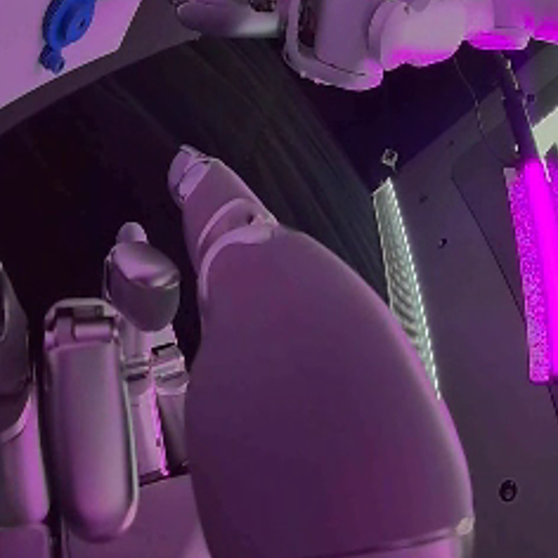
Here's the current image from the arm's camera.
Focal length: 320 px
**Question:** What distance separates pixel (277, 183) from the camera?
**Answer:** Estimated at 4.5ft.

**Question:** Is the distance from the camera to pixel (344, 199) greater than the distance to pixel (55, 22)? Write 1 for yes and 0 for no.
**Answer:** 1

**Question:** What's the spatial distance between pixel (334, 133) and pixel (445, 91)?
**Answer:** It comes to 3.9ft.

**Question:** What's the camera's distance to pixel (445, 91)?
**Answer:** The depth is 9.1ft.

